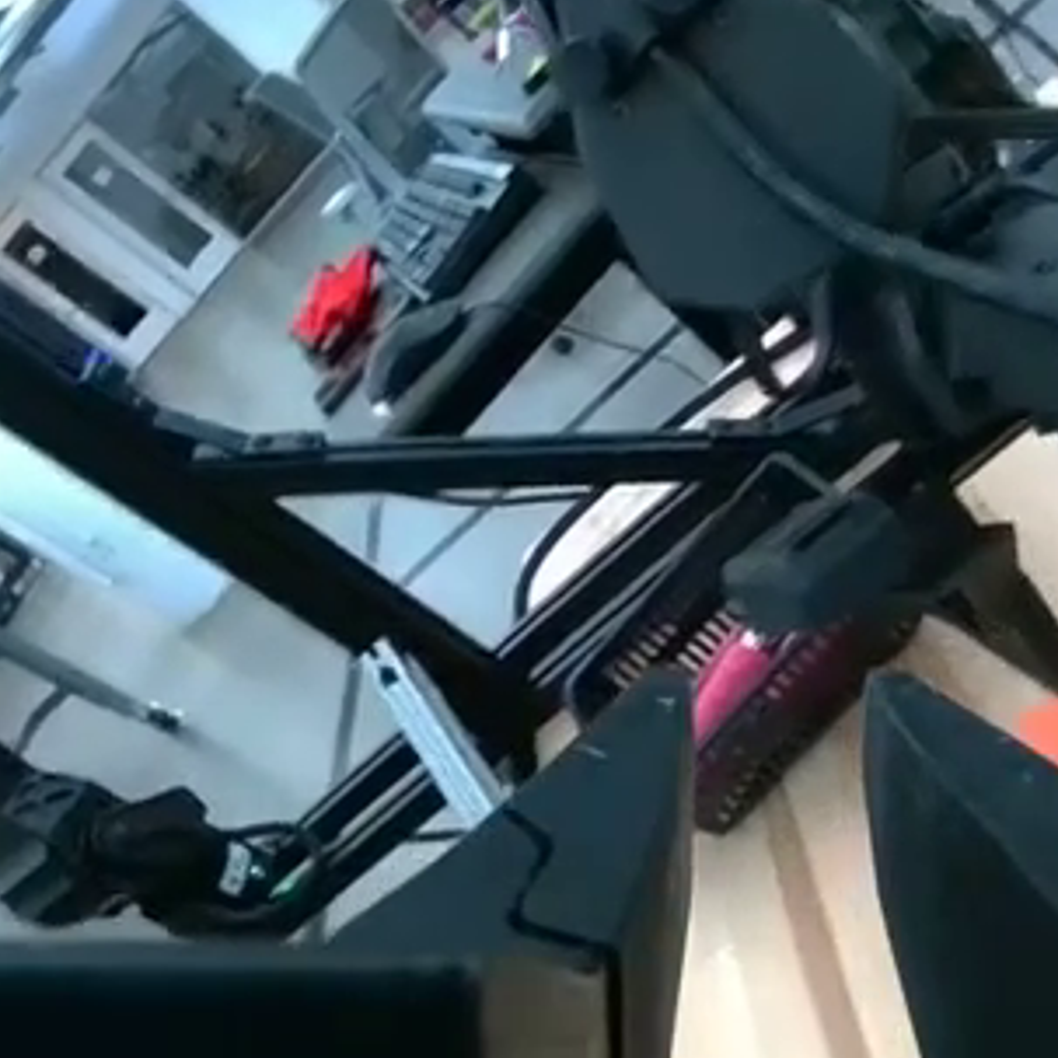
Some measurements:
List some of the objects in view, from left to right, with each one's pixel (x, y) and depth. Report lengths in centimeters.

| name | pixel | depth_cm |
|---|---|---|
| red cloth | [340, 302] | 125.5 |
| computer keyboard | [434, 235] | 113.6 |

